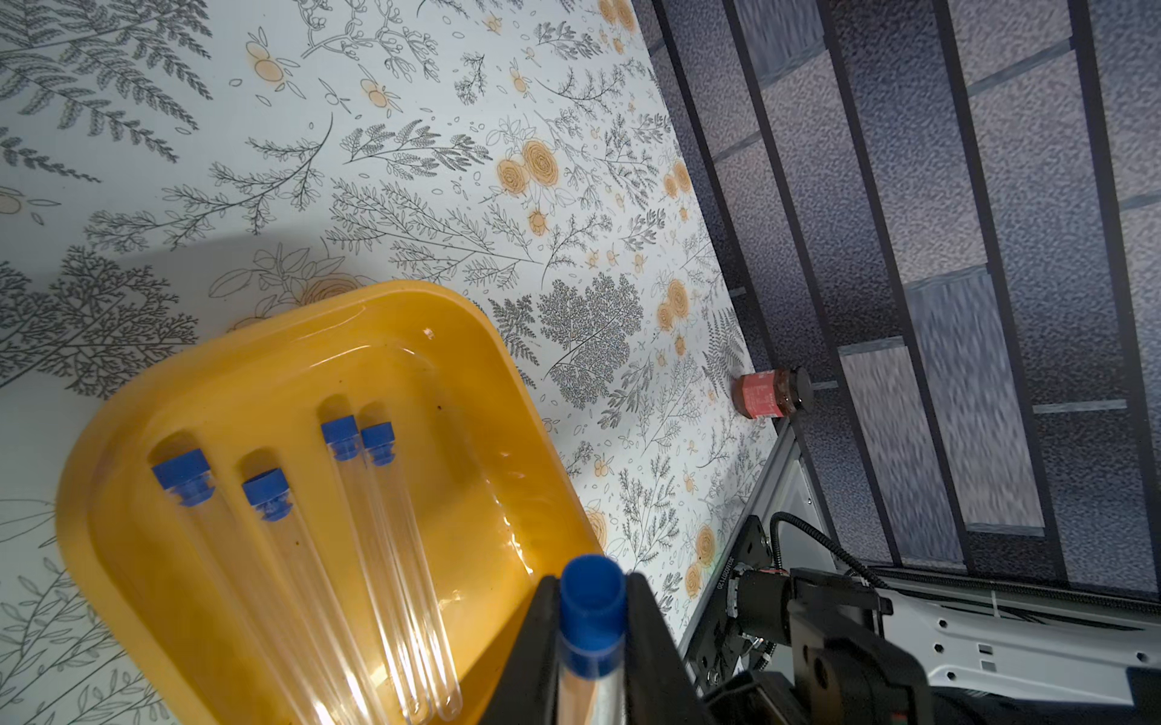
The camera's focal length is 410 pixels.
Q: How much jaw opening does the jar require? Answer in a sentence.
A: The jar measures 55 millimetres across.
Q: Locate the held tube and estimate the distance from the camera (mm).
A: column 590, row 682, 82 millimetres
